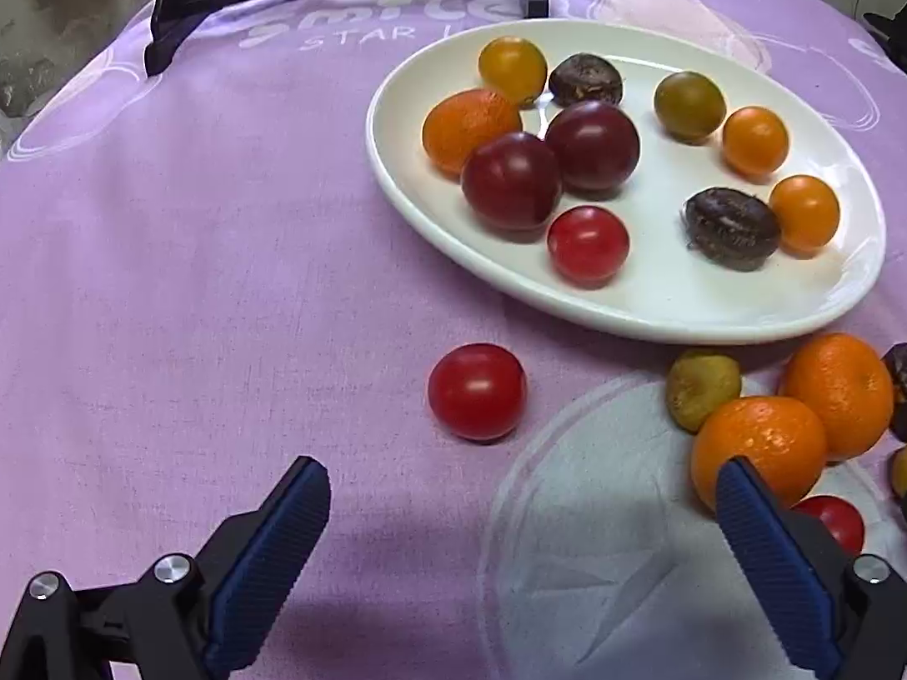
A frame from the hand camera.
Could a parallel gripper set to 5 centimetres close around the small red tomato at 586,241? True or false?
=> true
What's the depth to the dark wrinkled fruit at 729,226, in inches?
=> Roughly 7.7 inches from the viewpoint.
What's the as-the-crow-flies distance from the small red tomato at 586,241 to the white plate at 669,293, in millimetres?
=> ~43 millimetres
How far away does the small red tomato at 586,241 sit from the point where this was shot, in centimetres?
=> The small red tomato at 586,241 sits about 17.8 centimetres away.
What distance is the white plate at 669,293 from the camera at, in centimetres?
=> Roughly 19.6 centimetres from the viewpoint.
